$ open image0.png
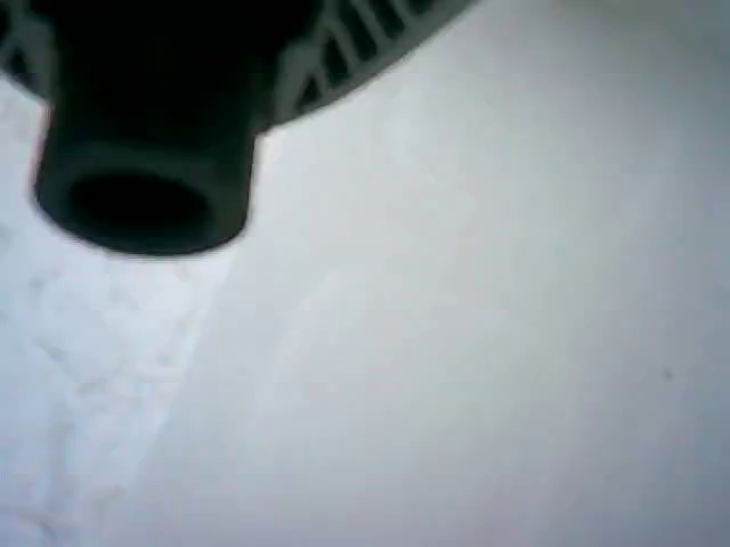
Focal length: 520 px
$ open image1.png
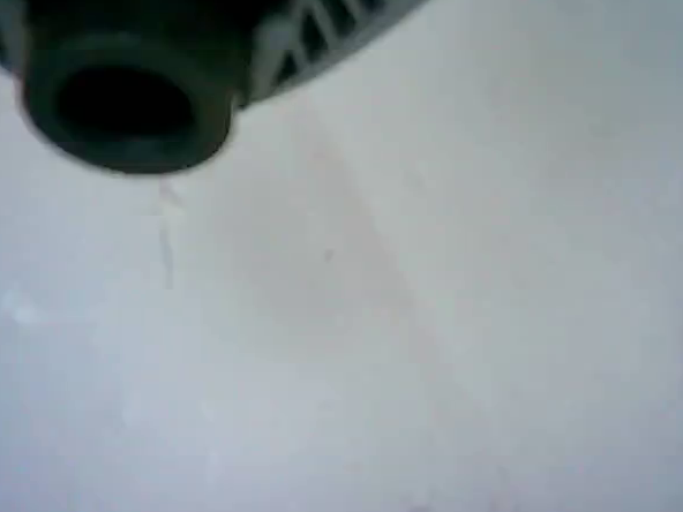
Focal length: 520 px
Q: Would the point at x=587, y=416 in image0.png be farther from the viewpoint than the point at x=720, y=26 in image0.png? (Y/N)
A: Y
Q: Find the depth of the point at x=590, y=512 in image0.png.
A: 26.9 cm
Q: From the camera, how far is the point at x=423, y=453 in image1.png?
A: 21.6 cm
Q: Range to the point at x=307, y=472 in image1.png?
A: 22.9 cm
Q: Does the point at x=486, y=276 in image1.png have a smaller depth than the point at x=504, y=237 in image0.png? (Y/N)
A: Y
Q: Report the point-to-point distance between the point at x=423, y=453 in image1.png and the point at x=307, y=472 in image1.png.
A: 5.1 cm
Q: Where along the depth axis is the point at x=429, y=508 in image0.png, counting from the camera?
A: 26.4 cm
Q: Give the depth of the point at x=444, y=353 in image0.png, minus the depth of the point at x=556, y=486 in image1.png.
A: 3.8 cm
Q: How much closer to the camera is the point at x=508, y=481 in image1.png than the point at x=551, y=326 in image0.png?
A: 3.4 cm
